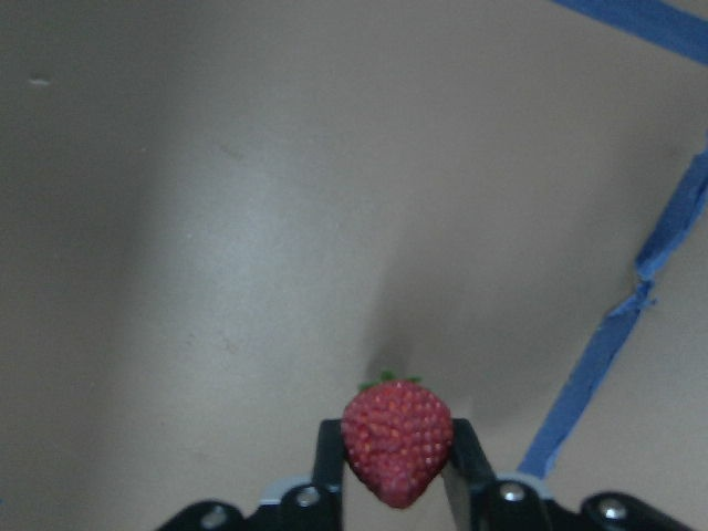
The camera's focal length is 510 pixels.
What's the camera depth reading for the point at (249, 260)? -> Roughly 16.0 cm
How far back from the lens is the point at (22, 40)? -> Roughly 14.8 cm
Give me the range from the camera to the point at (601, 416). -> Roughly 16.4 cm
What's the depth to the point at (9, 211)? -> Roughly 16.3 cm
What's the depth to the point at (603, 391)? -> Roughly 16.2 cm
